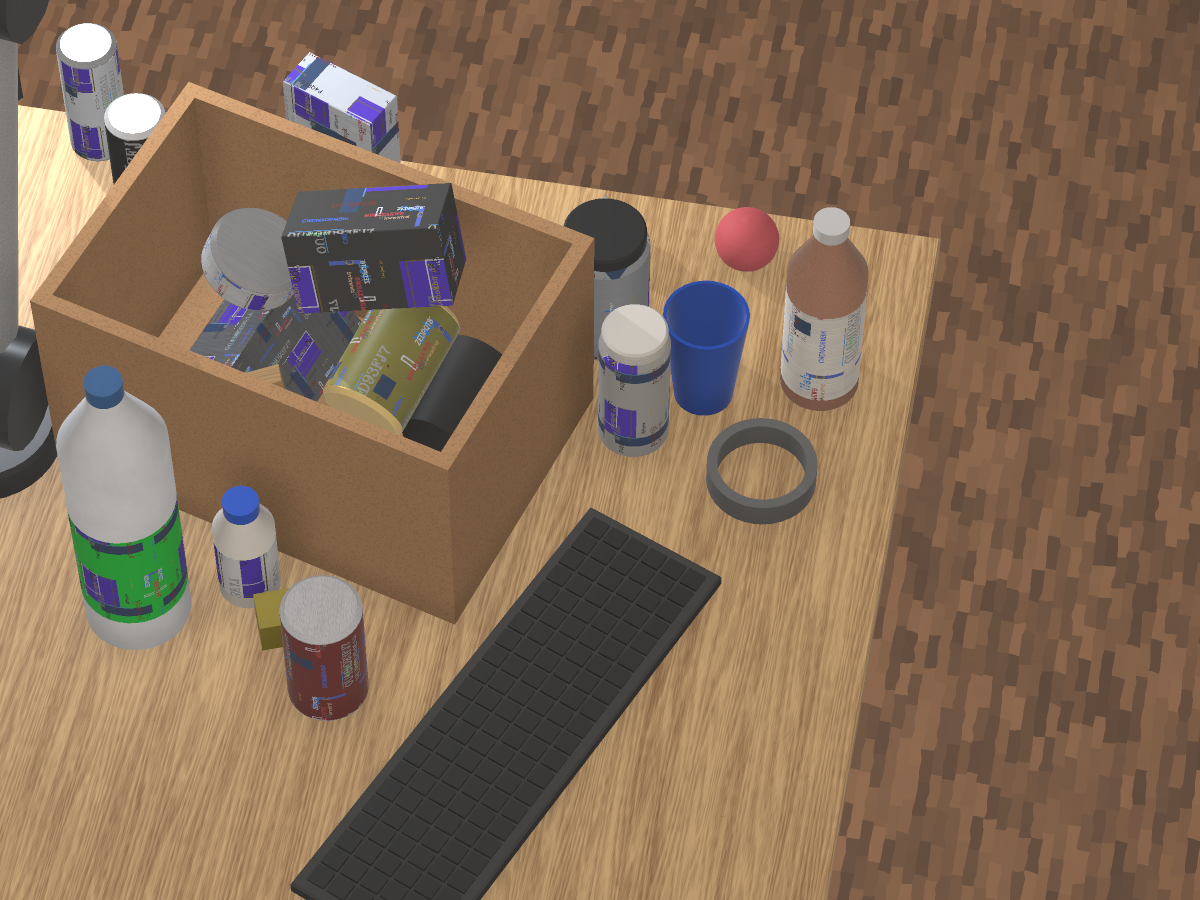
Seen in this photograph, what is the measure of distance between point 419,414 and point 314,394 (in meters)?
0.101

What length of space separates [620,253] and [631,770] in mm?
445

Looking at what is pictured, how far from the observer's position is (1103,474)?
182.07 inches

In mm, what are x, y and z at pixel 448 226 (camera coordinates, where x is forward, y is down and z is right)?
(3323, -182, -123)

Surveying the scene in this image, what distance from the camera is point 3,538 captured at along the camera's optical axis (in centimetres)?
342.7

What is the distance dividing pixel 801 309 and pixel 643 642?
12.23 inches

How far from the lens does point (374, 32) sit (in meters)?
5.010

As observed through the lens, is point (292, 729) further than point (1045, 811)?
No

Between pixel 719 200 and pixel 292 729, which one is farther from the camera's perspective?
pixel 719 200

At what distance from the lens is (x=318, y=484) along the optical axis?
3.307m

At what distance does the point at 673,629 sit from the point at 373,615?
249 mm

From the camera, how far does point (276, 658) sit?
3358 mm

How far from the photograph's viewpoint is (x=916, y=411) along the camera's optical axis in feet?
15.339

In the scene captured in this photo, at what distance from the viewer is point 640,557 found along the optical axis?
3401 millimetres

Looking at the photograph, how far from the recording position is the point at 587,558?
3.401 metres

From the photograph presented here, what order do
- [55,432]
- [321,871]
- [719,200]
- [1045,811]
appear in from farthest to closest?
[719,200] → [1045,811] → [55,432] → [321,871]

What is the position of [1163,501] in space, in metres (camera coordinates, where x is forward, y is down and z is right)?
(4.603, 0.058, 0.635)

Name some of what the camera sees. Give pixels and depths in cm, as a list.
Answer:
- can (248, 259): 339.3 cm
